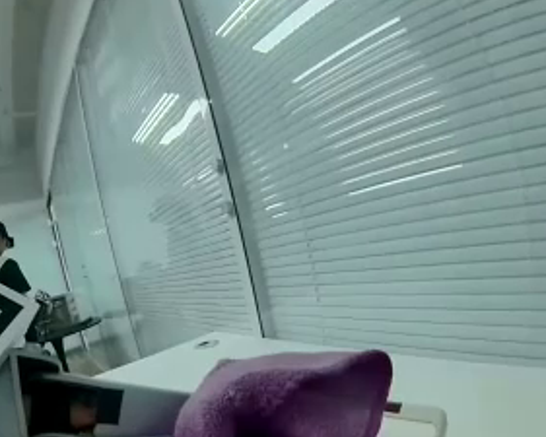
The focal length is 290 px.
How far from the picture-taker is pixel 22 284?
1280 millimetres

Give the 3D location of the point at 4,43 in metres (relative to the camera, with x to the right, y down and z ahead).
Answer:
(-2.364, -1.872, 1.985)

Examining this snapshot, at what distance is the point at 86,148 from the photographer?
1605 mm

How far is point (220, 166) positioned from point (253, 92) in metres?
0.19

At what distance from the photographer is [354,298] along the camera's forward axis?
54.7cm

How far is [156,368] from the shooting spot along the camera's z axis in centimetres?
57.0

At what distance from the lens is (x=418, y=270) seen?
464mm

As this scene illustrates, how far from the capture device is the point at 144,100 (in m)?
1.00

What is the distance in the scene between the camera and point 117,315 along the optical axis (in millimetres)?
1657

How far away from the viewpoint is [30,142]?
3631mm

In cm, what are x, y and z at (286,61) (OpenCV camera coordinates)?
(3.7, -32.1, 60.0)

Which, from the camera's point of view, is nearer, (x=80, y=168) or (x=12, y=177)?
(x=80, y=168)

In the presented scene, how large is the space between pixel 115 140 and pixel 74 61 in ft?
2.98

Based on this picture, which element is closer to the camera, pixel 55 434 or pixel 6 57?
pixel 55 434

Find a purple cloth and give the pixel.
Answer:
(286,399)

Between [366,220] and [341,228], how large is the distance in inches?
2.10

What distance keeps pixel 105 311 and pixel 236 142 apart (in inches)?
73.15

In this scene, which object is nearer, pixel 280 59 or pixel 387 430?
pixel 387 430
